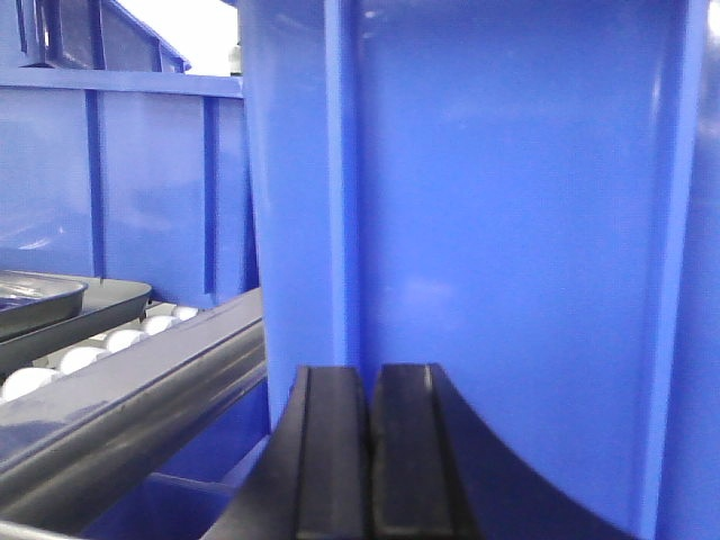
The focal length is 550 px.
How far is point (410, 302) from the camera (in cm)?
15.7
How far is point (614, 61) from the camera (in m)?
0.125
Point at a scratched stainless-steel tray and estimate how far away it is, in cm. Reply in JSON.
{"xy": [114, 303], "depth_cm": 42.4}
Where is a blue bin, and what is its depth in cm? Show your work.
Location: (126, 182)
Edges: (128, 73), (128, 279)
Span in the image = 279 - 73 = 206 px
Actual span: about 16.3 cm
Depth = focal length * actual span / span in the image = 550 * 16.3 / 206 = 43.5 cm
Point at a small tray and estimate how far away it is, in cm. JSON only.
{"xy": [51, 306], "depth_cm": 37.0}
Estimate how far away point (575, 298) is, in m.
0.146
